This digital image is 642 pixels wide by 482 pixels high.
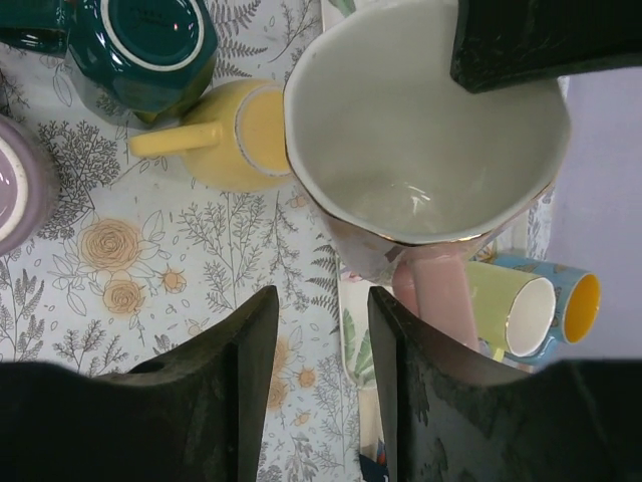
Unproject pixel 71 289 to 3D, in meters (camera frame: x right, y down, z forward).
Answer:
(-0.186, 0.033, 0.286)

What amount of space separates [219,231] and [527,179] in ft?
0.873

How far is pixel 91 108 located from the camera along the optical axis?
265 mm

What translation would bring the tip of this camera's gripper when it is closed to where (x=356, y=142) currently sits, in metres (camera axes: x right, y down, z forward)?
(0.015, -0.061, 0.011)

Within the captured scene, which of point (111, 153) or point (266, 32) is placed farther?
point (266, 32)

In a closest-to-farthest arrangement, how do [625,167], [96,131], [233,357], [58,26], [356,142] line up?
[233,357] → [356,142] → [58,26] → [96,131] → [625,167]

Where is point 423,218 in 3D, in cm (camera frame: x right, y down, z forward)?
(4.2, -1.1, 16.7)

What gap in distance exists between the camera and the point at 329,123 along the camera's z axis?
0.472 ft

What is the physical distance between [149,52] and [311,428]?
37.7cm

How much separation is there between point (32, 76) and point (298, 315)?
279 millimetres

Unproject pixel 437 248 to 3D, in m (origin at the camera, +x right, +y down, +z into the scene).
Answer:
(0.030, 0.001, 0.105)

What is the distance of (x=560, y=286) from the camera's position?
425 mm

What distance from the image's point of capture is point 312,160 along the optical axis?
0.134 m

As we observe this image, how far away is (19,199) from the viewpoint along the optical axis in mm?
193

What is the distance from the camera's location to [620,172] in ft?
1.736

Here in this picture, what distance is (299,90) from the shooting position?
0.396ft

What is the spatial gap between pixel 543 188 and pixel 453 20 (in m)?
0.062

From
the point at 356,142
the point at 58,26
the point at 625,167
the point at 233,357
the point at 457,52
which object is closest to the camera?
the point at 233,357

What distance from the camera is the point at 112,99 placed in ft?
0.725

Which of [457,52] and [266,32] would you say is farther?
[266,32]

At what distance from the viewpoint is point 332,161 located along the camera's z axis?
154mm

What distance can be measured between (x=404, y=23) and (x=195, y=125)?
5.91 inches

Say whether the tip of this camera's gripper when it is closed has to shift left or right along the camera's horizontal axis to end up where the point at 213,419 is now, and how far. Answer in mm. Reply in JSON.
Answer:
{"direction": "left", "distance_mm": 18}

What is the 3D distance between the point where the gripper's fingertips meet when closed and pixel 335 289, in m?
0.258

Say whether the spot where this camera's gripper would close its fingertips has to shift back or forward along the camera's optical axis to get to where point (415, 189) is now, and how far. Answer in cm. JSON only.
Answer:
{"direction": "forward", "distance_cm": 2.5}

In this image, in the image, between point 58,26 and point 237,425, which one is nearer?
point 237,425

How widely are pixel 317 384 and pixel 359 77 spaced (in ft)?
1.126
